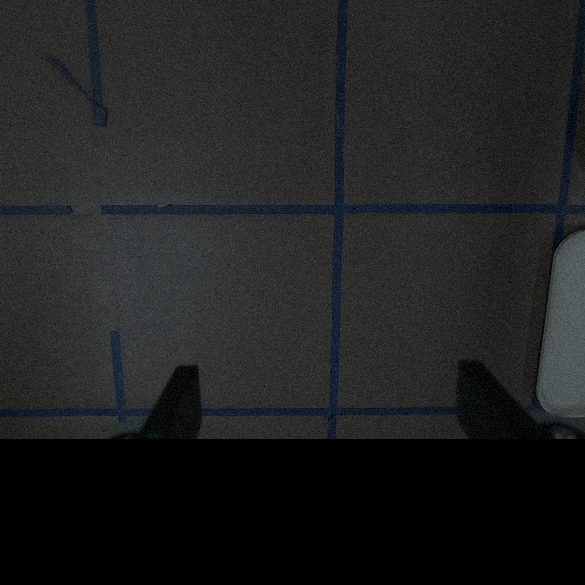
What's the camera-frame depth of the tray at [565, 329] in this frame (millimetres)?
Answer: 478
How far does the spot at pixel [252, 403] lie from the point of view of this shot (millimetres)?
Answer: 493
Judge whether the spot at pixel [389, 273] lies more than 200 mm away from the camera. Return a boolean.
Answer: True
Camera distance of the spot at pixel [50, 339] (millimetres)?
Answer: 474
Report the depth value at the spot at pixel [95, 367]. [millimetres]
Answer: 481
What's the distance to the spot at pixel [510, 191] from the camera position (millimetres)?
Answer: 449
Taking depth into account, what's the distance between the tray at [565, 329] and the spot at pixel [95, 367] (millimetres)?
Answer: 533
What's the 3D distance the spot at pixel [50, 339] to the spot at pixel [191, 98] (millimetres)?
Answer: 310
